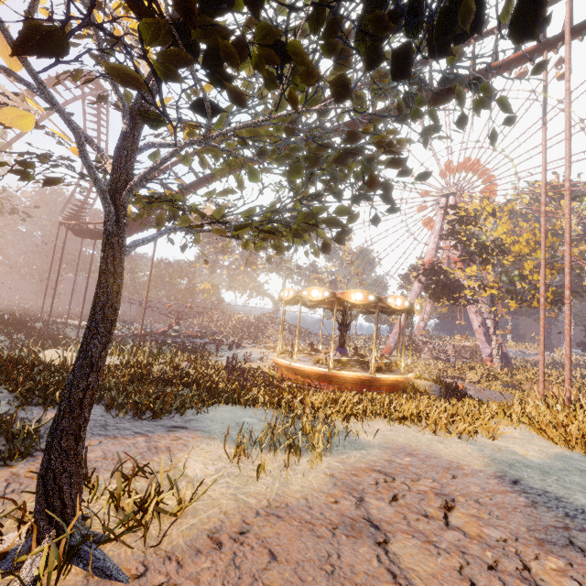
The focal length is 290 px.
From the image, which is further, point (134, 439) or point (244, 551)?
point (134, 439)

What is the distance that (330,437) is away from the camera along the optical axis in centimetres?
510

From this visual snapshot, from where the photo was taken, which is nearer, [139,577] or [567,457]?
[139,577]

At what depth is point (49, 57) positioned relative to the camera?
4.37ft

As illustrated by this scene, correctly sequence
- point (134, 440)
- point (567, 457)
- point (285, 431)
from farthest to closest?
1. point (567, 457)
2. point (285, 431)
3. point (134, 440)

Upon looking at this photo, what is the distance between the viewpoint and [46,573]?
1933 millimetres

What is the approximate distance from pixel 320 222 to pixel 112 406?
4.87 metres

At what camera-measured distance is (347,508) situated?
320 centimetres

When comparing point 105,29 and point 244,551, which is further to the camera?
point 244,551

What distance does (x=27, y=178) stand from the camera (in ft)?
9.47

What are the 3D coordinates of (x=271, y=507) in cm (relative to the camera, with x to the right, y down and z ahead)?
(-23, 225, 307)

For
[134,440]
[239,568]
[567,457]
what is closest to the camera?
[239,568]

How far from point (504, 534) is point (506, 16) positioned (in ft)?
14.5

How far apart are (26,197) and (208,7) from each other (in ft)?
347

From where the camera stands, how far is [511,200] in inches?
1246

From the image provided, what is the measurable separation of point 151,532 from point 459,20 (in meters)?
3.87

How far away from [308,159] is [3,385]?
24.7ft

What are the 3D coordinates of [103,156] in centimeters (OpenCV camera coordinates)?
(-147, -106, 228)

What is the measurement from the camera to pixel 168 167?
16.0 meters

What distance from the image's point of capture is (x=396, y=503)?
3.40m

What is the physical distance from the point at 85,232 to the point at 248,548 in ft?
90.5

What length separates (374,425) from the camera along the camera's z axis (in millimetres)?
6258

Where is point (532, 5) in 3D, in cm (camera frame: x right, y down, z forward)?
(78, -93, 95)
